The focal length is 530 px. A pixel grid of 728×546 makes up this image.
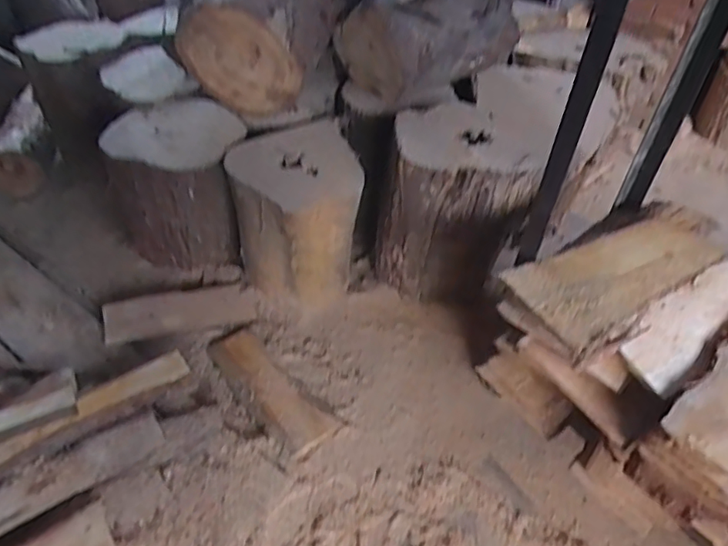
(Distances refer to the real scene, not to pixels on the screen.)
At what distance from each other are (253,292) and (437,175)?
778 millimetres

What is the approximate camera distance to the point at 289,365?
161.8 centimetres

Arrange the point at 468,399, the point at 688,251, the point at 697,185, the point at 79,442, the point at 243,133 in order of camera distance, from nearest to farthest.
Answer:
the point at 688,251, the point at 79,442, the point at 468,399, the point at 243,133, the point at 697,185

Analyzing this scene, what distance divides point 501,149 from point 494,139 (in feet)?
0.204

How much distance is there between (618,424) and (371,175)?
1.015 m

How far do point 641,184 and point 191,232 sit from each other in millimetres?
1358

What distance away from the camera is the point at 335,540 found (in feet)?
4.190

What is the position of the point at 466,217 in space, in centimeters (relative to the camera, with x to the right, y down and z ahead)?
(29.8, -16.2, 156.1)

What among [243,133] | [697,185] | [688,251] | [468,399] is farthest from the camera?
[697,185]

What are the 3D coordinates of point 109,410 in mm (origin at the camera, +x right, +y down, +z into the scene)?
(-677, 364, 1374)

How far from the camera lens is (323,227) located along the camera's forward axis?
156.9 cm

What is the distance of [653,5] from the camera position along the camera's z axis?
95.16 inches

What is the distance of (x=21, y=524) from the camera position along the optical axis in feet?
3.900

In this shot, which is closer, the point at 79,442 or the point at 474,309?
the point at 79,442

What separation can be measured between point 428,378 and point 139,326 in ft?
2.972

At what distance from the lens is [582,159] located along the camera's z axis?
1.760m

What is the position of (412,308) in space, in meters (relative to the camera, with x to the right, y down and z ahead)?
(0.161, 0.117, 1.789)

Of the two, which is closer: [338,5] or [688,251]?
[688,251]

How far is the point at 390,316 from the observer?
1.775 meters

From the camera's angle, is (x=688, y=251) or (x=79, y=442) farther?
(x=79, y=442)

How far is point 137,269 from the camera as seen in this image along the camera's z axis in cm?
182.6

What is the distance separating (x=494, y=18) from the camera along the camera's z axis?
1.796 m

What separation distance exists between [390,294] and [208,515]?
2.894 ft
